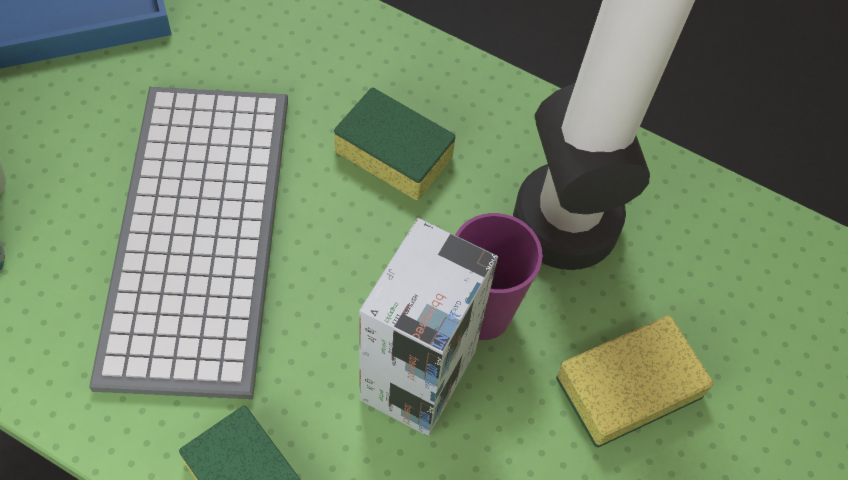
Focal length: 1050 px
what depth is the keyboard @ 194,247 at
about 0.900 m
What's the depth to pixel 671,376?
about 0.848 m
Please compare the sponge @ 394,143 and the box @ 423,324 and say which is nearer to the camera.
the box
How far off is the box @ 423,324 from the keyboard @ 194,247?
about 0.281 m
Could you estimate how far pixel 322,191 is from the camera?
about 0.954 m
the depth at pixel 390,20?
about 1.057 m
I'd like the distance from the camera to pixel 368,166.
about 0.957 m
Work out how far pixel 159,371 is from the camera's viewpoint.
about 0.844 m
